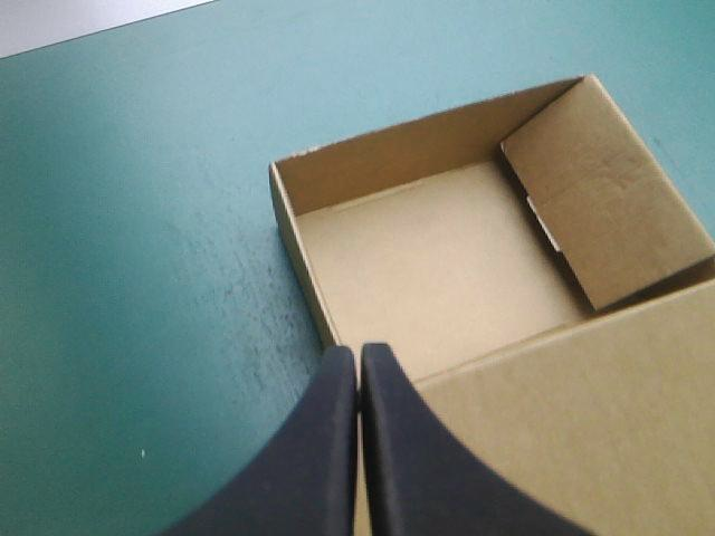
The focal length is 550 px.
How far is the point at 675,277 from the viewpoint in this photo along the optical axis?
1.343ft

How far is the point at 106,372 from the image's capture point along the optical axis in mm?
447

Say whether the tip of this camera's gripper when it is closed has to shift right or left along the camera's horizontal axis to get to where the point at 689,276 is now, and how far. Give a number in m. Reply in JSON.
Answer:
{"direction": "right", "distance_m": 0.240}

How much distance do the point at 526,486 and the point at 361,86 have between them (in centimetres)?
42.3

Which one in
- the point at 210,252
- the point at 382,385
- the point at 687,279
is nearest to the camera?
the point at 382,385

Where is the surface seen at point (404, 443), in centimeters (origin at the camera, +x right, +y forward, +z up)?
(0.7, 7.8, -2.9)

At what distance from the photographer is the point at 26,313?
18.25 inches

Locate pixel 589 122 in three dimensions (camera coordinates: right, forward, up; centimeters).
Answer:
(18.5, 43.5, 9.2)

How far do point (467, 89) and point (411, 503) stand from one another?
575 mm

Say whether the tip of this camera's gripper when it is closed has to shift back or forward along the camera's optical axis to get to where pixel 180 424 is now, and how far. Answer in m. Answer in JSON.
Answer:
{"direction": "forward", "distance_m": 0.314}

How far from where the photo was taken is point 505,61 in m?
0.613

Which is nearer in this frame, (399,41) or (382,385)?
(382,385)

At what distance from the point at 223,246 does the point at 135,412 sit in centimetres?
15.4

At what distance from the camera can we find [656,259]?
41.6 centimetres

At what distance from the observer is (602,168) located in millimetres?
435

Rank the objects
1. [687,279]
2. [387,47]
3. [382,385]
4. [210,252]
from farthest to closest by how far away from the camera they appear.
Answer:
[387,47] → [210,252] → [687,279] → [382,385]

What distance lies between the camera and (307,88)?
1.907 ft

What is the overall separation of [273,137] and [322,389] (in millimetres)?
481

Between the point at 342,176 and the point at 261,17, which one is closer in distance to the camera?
the point at 342,176

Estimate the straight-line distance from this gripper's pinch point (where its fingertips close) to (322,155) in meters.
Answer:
0.300

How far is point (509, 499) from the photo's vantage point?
64 millimetres

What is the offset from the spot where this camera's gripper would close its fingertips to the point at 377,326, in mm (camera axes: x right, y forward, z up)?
(19, 356, -43)

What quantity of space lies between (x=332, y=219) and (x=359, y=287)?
7.2cm

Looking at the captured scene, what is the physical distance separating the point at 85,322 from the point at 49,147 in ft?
0.598

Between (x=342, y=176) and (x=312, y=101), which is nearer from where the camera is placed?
(x=342, y=176)

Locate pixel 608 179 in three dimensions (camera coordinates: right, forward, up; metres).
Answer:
(0.199, 0.434, 0.048)

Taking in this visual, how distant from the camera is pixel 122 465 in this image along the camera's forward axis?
16.54 inches
